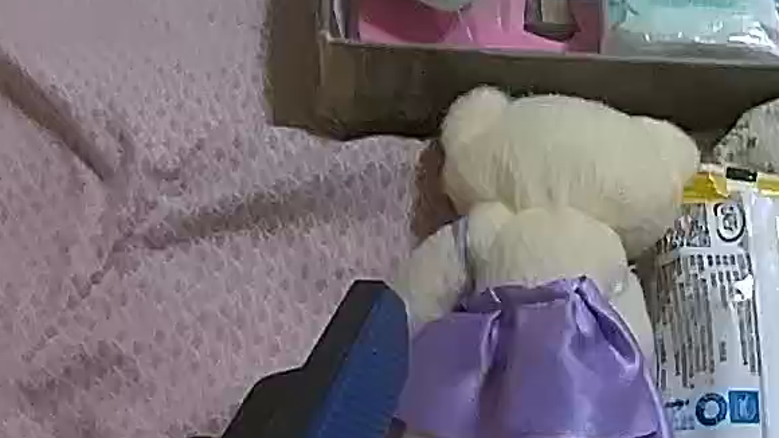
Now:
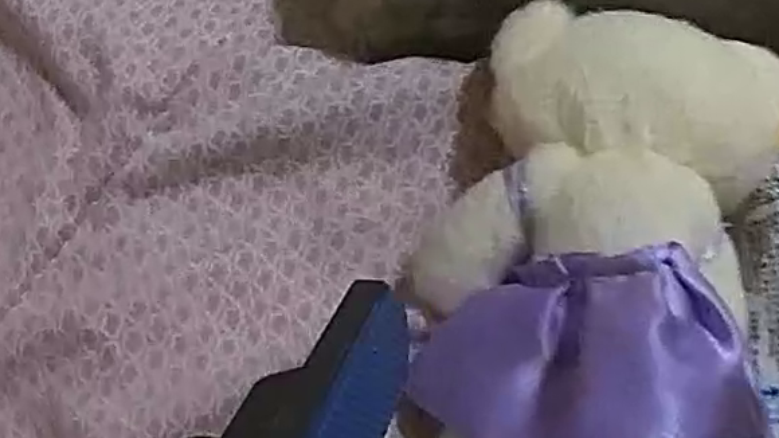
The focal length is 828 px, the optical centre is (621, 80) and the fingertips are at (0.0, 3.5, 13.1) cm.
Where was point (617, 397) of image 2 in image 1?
[538, 396]
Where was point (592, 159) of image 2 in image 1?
[522, 215]
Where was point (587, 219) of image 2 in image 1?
[517, 262]
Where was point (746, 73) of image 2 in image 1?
[651, 144]
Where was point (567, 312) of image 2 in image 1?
[500, 332]
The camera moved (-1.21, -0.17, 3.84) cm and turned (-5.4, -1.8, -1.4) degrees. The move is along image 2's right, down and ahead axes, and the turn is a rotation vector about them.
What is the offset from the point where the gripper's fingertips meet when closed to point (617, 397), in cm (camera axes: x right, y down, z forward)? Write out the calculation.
In image 1: (538, 396)
Lens distortion: significant, but it mostly cancels in the depth
Without the rotation = (538, 396) rotated by (5.4, 1.8, 1.4) degrees = (560, 307)
Disparity in y = 307 − 397 = -90 px
Pixels from centre = 307 − 80 = 227 px
Depth = (focal length × move down − pixels from centre × move ahead) / disparity = (828 × (-0.17) − 227 × 3.84) / (-90) = (-140.76 − 871.68) / (-90) = -1012.44 / (-90) = 11.2 cm
Right of the camera ≈ -0.1 cm
Down from the camera ≈ 4.5 cm
From the fingertips = (right, down, depth) − fingertips = (-0.1, 4.5, 11.2) − (0.0, 3.5, 13.1) = (-0.1, 1.0, -1.9) cm
Between the fingers? yes
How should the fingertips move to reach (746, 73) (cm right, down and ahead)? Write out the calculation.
In image 1: (651, 144)
Lens distortion: small
Without the rotation = (651, 144) rotated by (5.4, 1.8, 1.4) degrees = (676, 67)
Disparity in x = 676 − 746 = -70 px
Pixels from centre = 676 − 621 = 55 px
Depth = (focal length × move right − pixels from centre × move ahead) / disparity = (828 × (-1.21) − 55 × 3.84) / (-70) = (-1001.88 − 211.2) / (-70) = -1213.08 / (-70) = 17.3 cm
Right of the camera = (x − centre x) × depth / focal length = (746 − 621) × 17.3 / 828 = 2.6 cm
Down from the camera = (y − centre y) × depth / focal length = (73 − 80) × 17.3 / 828 = -0.1 cm
From the fingertips = (right, down, depth) − fingertips = (2.6, -0.1, 17.3) − (0.0, 3.5, 13.1) = (2.6, -3.6, 4.2) cm
Between the fingers? no
